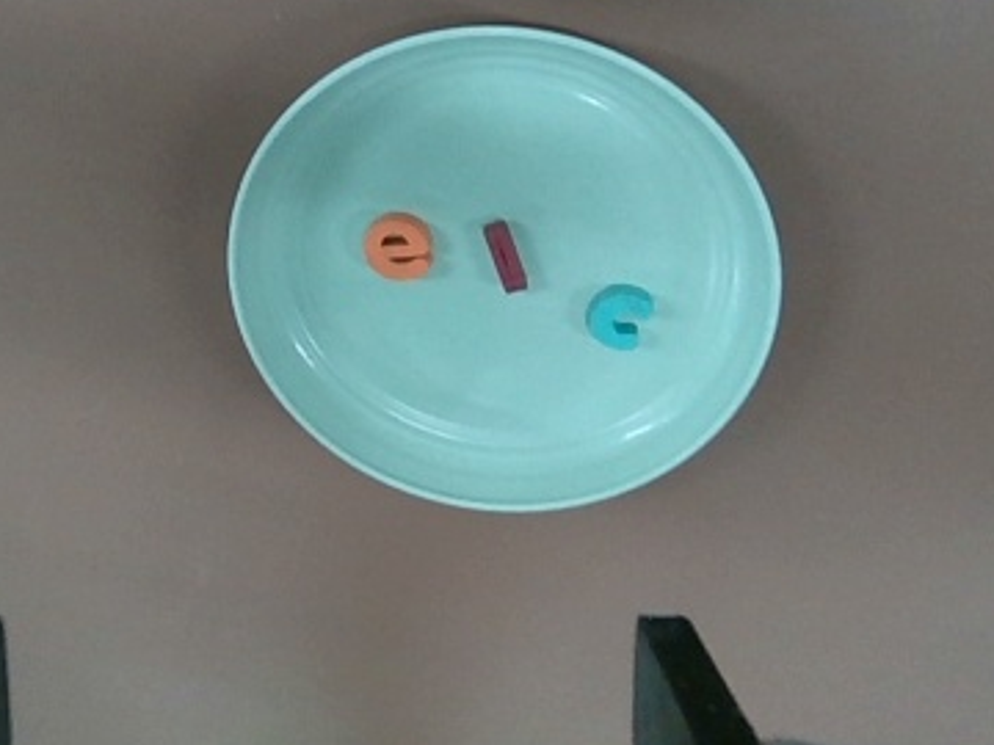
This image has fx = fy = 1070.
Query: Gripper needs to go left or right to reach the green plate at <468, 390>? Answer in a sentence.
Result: Measured against the claw, the green plate at <468, 390> lies right.
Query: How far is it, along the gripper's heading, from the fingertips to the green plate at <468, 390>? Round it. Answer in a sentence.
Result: Counting only the direction the gripper points, the green plate at <468, 390> is ahead of the jaw tips by 10 inches.
